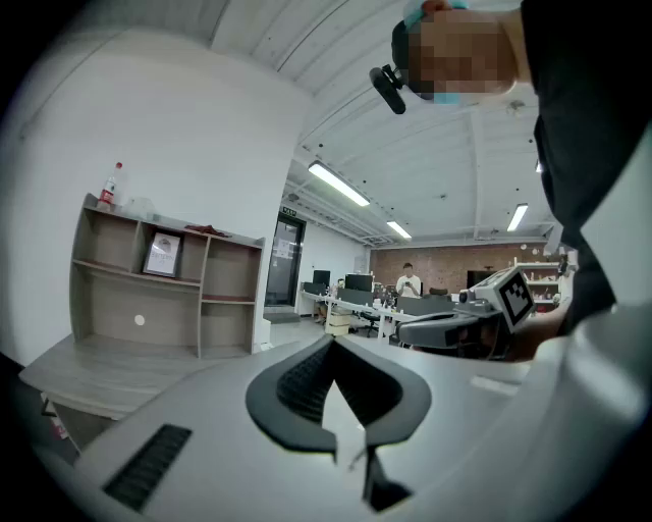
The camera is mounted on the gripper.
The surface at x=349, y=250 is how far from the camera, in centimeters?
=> 544.4 cm
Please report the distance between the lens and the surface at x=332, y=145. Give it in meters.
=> 1.897 m
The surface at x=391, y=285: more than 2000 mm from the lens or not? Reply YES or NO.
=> YES
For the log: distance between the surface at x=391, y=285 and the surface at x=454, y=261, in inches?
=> 120.2 in
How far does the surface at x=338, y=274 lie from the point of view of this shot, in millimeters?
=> 5038 mm
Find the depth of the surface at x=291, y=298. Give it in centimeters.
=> 412.2 cm
